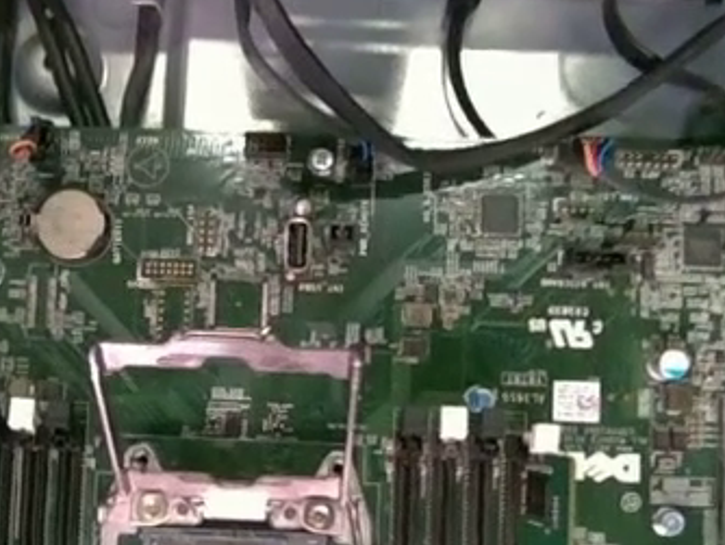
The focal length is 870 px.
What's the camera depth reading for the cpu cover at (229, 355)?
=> 234mm
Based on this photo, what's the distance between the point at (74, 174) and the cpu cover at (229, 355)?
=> 71mm
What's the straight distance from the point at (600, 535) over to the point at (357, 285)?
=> 97mm
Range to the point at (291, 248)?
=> 238mm
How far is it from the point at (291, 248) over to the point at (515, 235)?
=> 65mm
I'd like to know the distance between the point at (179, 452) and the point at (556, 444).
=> 102mm
